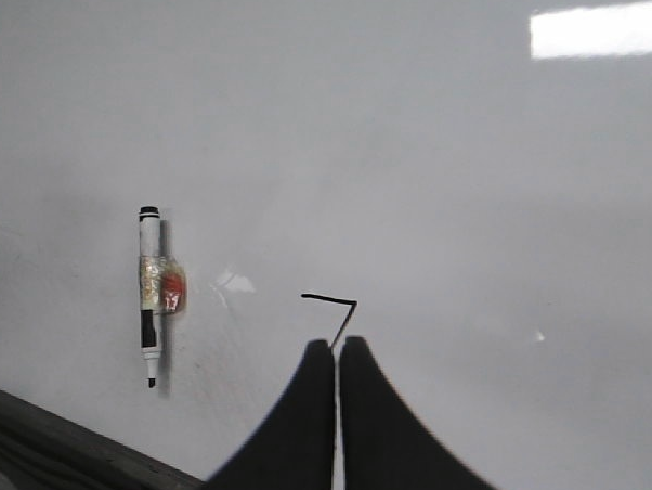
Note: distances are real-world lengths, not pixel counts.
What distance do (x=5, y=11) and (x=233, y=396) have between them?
0.49 metres

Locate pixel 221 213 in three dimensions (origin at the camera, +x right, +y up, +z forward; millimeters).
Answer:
(-82, 25, 416)

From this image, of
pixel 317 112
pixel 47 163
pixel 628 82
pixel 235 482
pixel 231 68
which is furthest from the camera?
pixel 47 163

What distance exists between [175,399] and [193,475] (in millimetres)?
57

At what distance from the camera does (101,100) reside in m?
0.49

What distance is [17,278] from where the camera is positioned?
0.52m

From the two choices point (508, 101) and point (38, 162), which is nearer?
point (508, 101)

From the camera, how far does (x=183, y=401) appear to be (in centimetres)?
41.8

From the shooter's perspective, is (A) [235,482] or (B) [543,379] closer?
(A) [235,482]

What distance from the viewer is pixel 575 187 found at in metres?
0.29

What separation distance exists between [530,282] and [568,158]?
7.2cm

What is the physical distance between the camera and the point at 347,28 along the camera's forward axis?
371 mm

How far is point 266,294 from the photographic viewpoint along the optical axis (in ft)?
1.28

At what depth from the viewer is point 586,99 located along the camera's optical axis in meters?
0.29

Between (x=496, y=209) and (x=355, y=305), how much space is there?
0.11 metres

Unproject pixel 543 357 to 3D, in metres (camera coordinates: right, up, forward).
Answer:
(0.120, -0.062, 0.294)

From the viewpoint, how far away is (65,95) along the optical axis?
1.682 ft

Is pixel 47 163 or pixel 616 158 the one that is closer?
pixel 616 158

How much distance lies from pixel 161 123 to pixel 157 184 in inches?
2.09

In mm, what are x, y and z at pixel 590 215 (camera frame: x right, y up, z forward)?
(144, 16, 287)

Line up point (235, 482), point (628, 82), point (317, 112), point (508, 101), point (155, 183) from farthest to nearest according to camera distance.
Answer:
point (155, 183), point (317, 112), point (508, 101), point (628, 82), point (235, 482)

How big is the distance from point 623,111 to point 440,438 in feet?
0.69

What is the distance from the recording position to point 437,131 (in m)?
0.33
